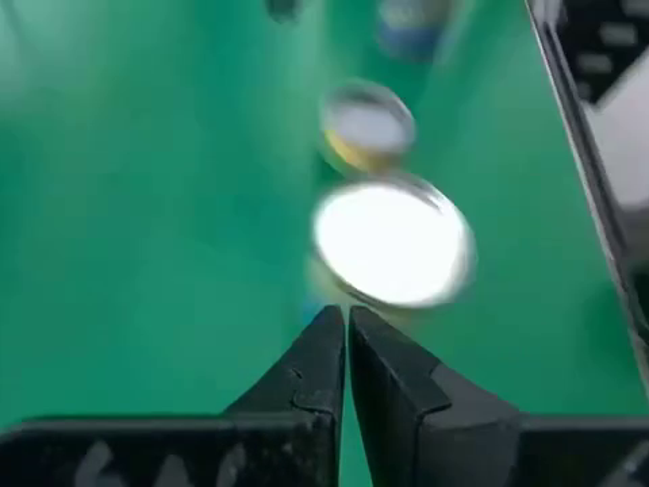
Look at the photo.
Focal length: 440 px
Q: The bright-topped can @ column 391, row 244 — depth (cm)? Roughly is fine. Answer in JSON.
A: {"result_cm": 19}
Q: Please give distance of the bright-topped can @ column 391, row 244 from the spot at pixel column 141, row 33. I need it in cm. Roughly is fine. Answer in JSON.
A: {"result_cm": 32}
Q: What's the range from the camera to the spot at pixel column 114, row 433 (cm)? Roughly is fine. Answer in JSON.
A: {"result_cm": 3}
